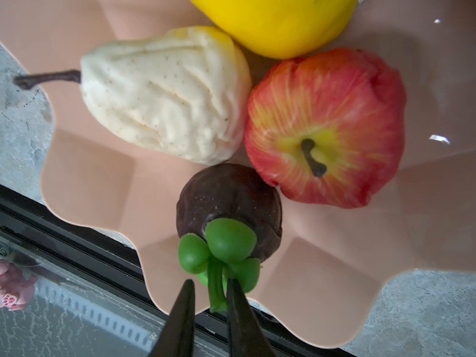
[request] Cutting the photo along a vertical line between the streaked red apple and the creased cream pear, which half, right or left, would the streaked red apple end up in?
[reply] right
[request] If the photo were mistakenly rotated 180 degrees and then flipped left-to-right, which side of centre would the streaked red apple be on, left or right?
[reply] right
[request] If the robot collected items in top-down order as shown in the photo, which of the dark round fruit near [228, 201] or the creased cream pear would be collected later?
[reply] the dark round fruit
[request] Does the fruit bowl near [89, 185] come after or before the image centre in a left-to-right scan?
[reply] before
